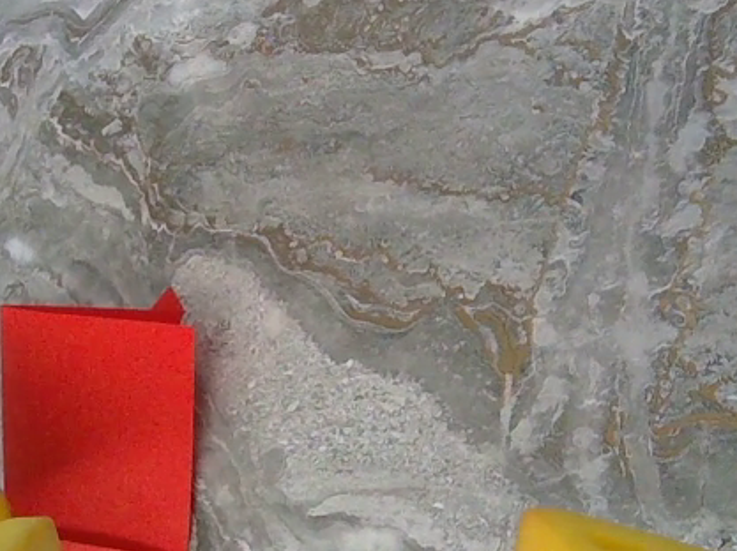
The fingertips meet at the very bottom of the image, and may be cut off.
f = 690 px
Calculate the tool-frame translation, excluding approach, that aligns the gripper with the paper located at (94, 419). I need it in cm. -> left: 7.8 centimeters, then down: 10.1 centimeters
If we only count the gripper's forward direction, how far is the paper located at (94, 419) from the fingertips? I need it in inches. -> 6.6 inches
